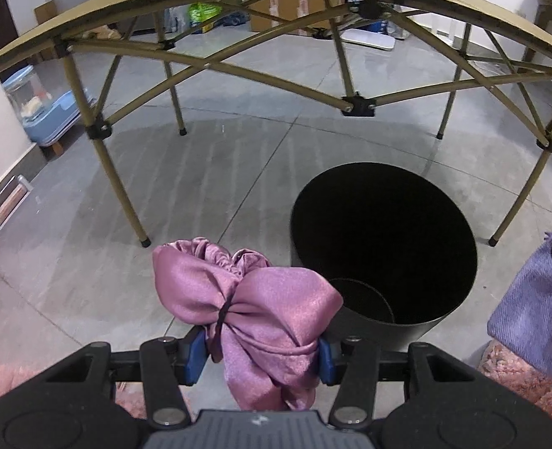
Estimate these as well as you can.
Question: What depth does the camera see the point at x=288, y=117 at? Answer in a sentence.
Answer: The point at x=288, y=117 is at a depth of 0.950 metres.

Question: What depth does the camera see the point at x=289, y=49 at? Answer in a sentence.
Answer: The point at x=289, y=49 is at a depth of 1.399 metres.

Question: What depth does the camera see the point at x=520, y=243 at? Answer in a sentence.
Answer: The point at x=520, y=243 is at a depth of 0.633 metres.

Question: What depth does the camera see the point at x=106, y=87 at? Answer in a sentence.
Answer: The point at x=106, y=87 is at a depth of 0.447 metres.

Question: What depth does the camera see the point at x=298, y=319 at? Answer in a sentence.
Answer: The point at x=298, y=319 is at a depth of 0.112 metres.

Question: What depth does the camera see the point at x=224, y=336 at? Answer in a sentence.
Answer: The point at x=224, y=336 is at a depth of 0.120 metres.

